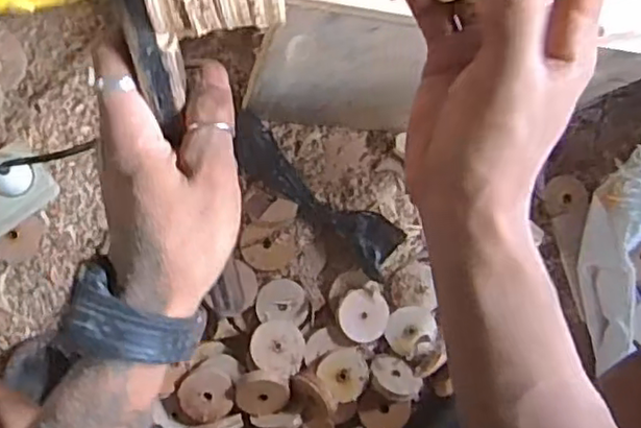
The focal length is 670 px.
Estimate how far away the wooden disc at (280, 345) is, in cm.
66.2
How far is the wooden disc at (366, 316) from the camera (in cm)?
67.1
